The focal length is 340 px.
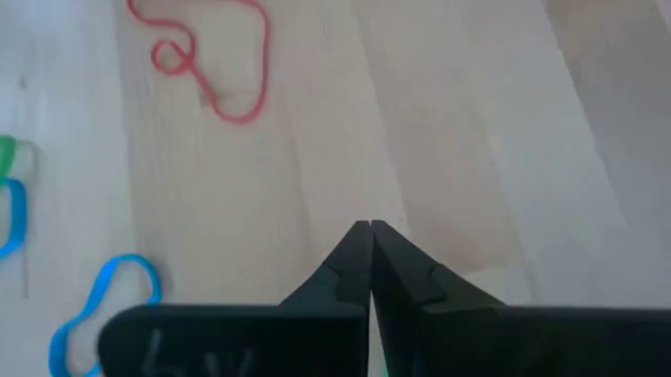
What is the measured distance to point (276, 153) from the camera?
17.6 centimetres

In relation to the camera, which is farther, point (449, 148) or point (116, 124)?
point (116, 124)

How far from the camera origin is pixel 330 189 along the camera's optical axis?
16.9 centimetres

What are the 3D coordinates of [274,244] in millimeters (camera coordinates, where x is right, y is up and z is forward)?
(-29, -28, 168)

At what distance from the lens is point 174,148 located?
0.605 ft

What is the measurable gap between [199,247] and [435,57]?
15.5 centimetres

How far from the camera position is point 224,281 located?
0.168 meters

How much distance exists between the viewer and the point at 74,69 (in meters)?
0.203

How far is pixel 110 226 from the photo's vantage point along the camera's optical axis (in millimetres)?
181

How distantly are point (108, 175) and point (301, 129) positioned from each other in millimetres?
111

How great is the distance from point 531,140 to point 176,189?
0.587 ft

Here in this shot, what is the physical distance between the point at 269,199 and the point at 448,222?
0.087 meters

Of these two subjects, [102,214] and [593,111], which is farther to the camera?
[102,214]

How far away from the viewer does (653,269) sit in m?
0.144

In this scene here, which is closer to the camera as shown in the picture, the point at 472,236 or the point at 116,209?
the point at 472,236

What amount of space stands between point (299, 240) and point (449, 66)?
0.378 ft

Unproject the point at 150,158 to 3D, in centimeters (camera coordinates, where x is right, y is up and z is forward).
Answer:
(-10.0, 1.6, 18.5)

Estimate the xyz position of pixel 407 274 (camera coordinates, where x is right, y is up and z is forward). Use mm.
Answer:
(15, -18, 71)

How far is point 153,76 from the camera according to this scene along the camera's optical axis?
0.194 meters

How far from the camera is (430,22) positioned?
177 mm

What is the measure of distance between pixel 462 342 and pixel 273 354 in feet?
0.087
